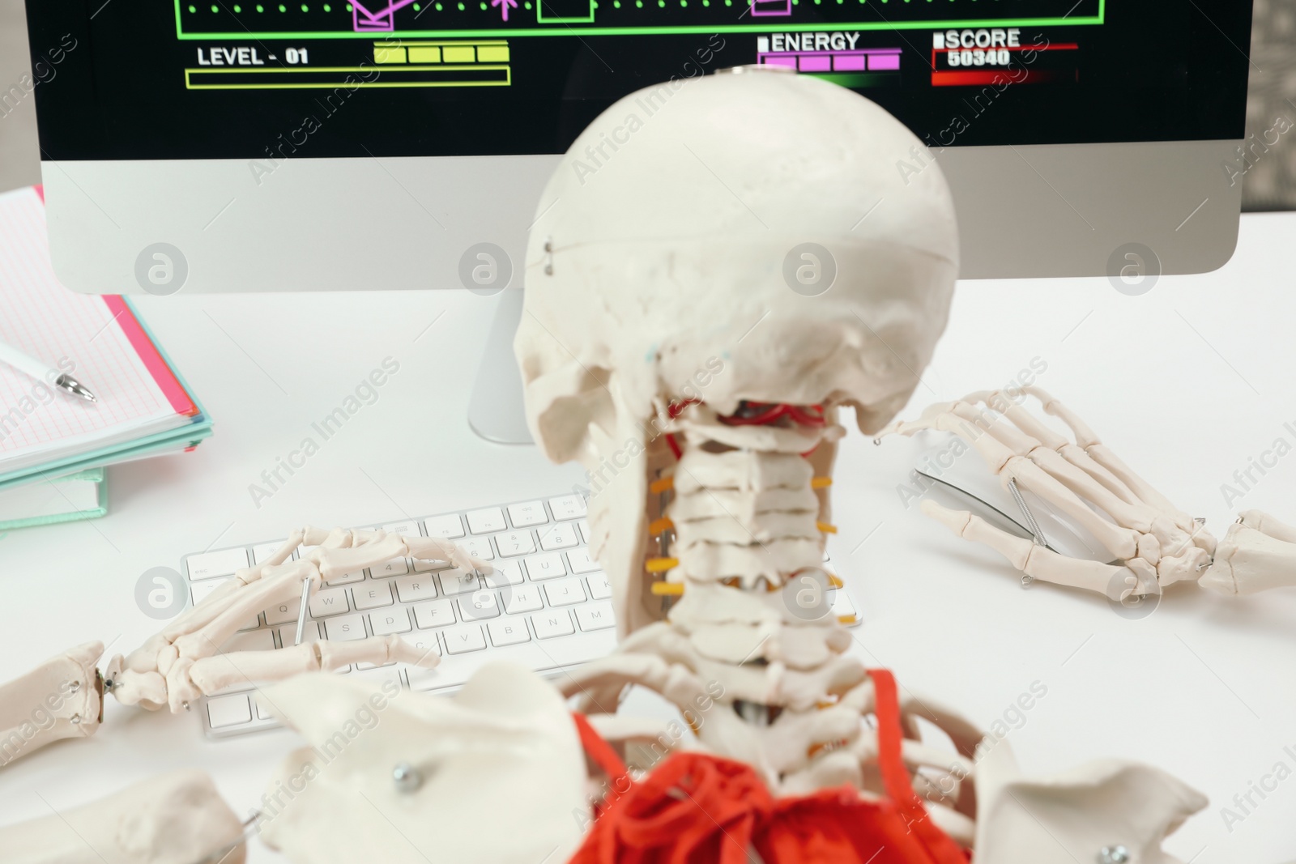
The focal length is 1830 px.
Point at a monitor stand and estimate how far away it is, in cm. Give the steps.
Pixel: (500, 380)
Opposite edges: (496, 443), (505, 289)
Size in pixels = sqrt((505 - 496)^2 + (443 - 289)^2) = 154 px
Physical size ≈ 9.8 cm
Distance = focal length * physical size / size in pixels = 1830 * 9.8 / 154 = 116.5 cm
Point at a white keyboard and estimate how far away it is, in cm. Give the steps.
Pixel: (441, 604)
Opposite edges: (223, 645), (846, 593)
Size in pixels = sqrt((846 - 223)^2 + (645 - 593)^2) = 625 px
Physical size ≈ 33.6 cm
Distance = focal length * physical size / size in pixels = 1830 * 33.6 / 625 = 98.4 cm
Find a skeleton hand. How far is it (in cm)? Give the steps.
Pixel: (257, 592)
Opposite edges: (107, 688), (457, 546)
Size in pixels = sqrt((457 - 107)^2 + (688 - 546)^2) = 378 px
Physical size ≈ 19.1 cm
Distance = focal length * physical size / size in pixels = 1830 * 19.1 / 378 = 92.5 cm
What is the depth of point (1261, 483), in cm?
111.1
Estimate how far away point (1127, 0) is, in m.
1.044
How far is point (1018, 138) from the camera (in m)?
1.058
